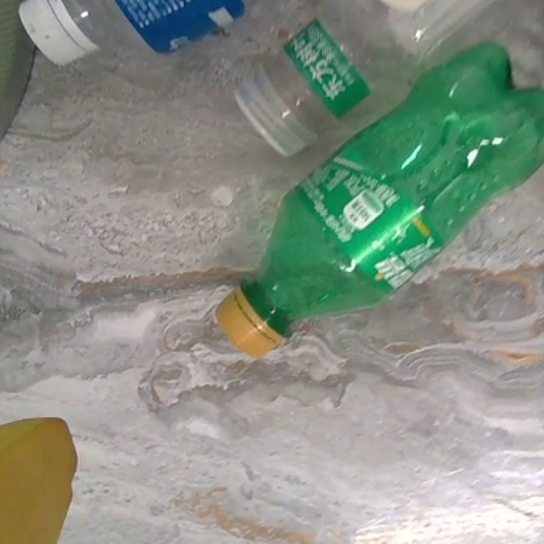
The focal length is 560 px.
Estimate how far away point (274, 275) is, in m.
0.230
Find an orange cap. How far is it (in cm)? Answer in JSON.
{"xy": [241, 323], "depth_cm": 23.0}
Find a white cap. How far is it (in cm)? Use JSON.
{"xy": [47, 23], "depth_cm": 23.6}
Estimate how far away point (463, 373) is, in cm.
26.7
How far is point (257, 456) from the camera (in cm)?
27.5
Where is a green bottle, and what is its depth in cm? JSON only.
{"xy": [469, 137], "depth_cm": 21.8}
